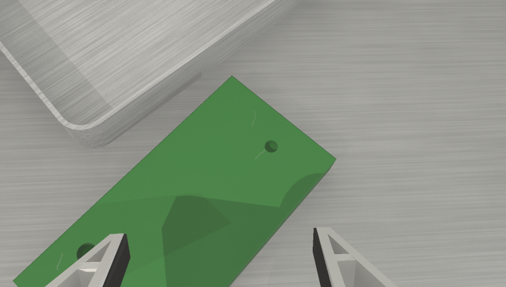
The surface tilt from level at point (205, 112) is 0°.
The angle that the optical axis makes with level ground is 67°.
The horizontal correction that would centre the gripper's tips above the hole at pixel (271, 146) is 5 centimeters.
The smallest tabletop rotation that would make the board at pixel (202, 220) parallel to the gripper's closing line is 47°.
